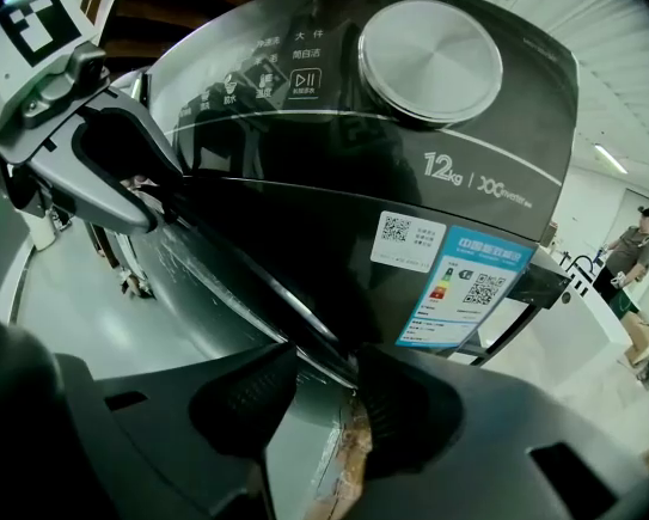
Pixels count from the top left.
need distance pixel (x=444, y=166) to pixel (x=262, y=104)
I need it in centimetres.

~11.6 cm

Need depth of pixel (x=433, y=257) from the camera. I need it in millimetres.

Close to 102 mm.

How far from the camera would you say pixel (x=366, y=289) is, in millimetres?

It's roughly 119 mm from the lens.

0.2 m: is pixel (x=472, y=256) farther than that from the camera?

No.

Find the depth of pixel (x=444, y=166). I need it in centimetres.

It's about 7.7 cm away.

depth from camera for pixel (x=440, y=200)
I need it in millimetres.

That's 86 mm.

